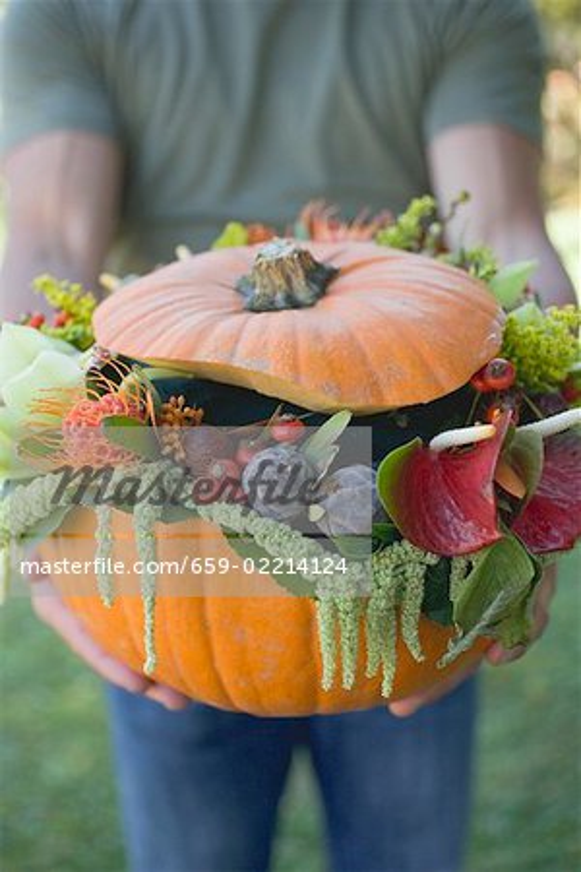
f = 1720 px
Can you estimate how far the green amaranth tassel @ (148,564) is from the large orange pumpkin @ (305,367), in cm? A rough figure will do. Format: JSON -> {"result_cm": 16}
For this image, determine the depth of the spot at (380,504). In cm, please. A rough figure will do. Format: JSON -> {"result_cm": 104}
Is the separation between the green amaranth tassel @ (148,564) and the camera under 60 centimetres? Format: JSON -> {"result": false}
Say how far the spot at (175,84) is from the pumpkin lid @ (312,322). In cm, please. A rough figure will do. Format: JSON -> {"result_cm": 50}
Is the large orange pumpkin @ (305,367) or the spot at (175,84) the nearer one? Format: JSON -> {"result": "large orange pumpkin @ (305,367)"}
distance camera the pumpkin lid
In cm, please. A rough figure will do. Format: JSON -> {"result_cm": 111}
